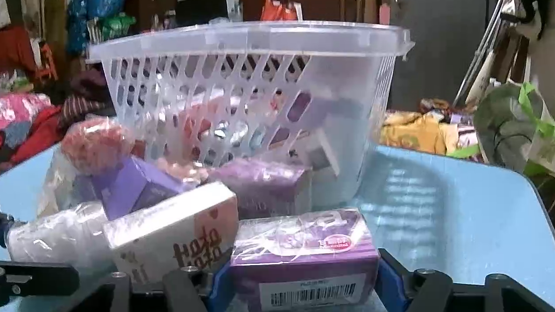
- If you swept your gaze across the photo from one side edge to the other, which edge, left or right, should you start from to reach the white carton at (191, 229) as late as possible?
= right
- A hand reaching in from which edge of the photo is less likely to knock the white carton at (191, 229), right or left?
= right
